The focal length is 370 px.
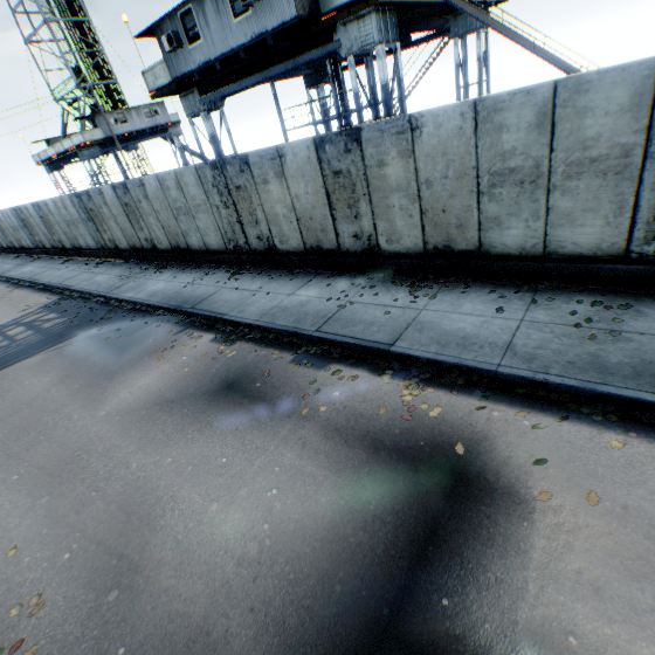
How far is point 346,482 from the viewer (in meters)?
4.88

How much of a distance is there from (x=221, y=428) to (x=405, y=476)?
324 cm

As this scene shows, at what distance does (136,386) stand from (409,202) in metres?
7.32

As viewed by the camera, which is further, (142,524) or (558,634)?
(142,524)

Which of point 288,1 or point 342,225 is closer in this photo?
point 342,225

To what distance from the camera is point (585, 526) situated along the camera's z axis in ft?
12.5

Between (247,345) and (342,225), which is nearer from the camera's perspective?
(247,345)

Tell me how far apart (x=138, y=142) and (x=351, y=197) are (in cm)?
3589

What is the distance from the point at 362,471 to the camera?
4968 mm

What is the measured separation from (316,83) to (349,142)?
18.3 m

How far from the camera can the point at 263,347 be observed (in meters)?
8.37

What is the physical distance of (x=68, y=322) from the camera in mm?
13136

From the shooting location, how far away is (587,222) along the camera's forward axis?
6692mm

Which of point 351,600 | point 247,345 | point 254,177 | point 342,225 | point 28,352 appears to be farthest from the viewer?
point 28,352

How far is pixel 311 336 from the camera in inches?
316

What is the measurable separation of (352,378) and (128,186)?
13.3 meters

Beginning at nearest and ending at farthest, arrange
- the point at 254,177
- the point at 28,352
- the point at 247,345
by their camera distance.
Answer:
the point at 247,345 → the point at 254,177 → the point at 28,352

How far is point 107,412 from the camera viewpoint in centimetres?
762

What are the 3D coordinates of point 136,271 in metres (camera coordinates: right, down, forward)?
(-8.31, -2.38, 16.07)

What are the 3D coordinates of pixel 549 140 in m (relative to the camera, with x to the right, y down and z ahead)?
(3.67, -3.09, 6.40)

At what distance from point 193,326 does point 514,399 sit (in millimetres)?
8062

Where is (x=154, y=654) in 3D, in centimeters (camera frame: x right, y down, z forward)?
(-175, 331, 365)

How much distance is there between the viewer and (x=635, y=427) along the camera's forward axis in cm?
464
